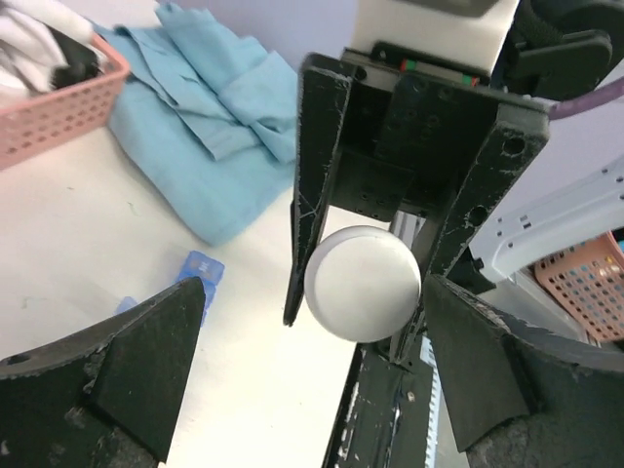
Along the tool axis, the blue cloth at pixel <211, 166> sits beyond the tool tip by 30 cm.
The lateral move that lines the hand up with the blue cloth at pixel <211, 166> is 13 cm left.
